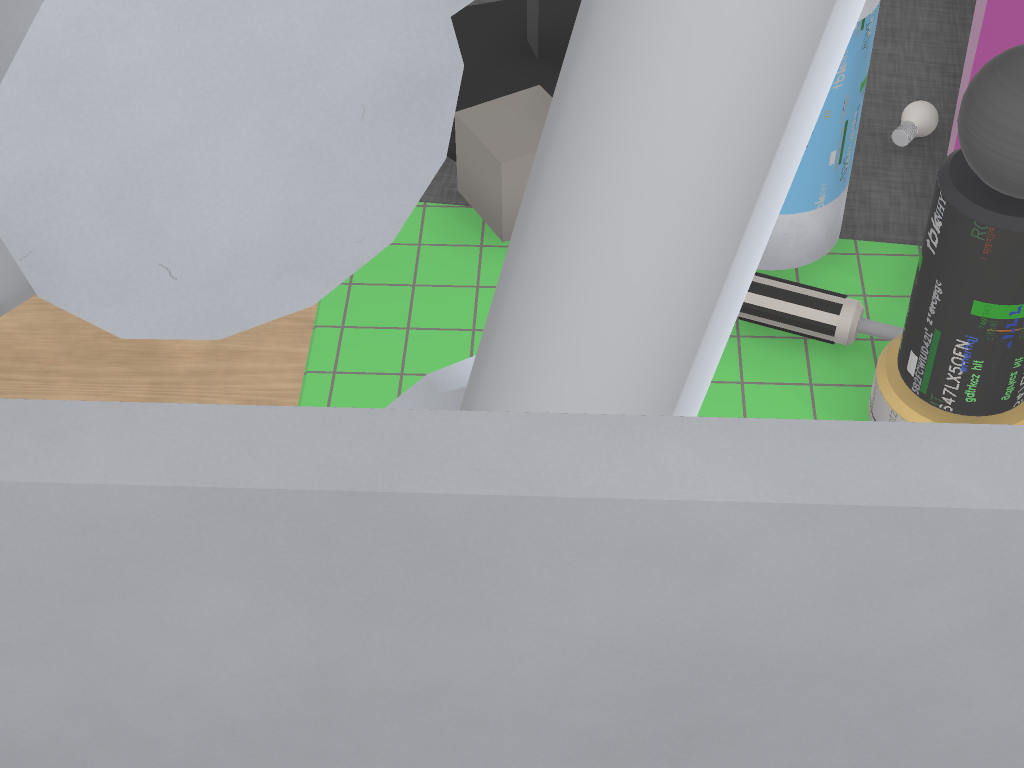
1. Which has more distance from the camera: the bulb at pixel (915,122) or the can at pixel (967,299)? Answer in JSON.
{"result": "bulb"}
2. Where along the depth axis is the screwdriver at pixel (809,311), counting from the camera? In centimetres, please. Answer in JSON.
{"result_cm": 84.8}
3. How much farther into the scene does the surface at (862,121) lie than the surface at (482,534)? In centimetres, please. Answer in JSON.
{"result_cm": 72.5}
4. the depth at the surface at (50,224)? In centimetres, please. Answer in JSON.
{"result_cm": 31.2}
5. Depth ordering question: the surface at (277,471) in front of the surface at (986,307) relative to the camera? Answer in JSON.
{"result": true}
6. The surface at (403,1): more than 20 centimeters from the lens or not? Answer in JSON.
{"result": true}
